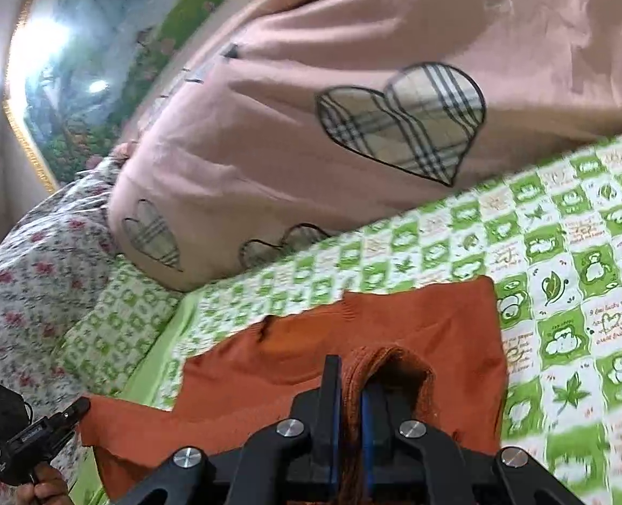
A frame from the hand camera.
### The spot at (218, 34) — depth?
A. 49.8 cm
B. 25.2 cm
A. 49.8 cm

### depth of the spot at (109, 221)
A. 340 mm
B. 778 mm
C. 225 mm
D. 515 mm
B. 778 mm

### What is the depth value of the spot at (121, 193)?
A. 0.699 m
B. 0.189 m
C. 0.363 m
A. 0.699 m

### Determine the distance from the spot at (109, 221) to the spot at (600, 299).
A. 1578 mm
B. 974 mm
B. 974 mm

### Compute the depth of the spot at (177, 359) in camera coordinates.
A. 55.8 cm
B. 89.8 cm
A. 55.8 cm

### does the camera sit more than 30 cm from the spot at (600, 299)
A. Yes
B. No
B. No

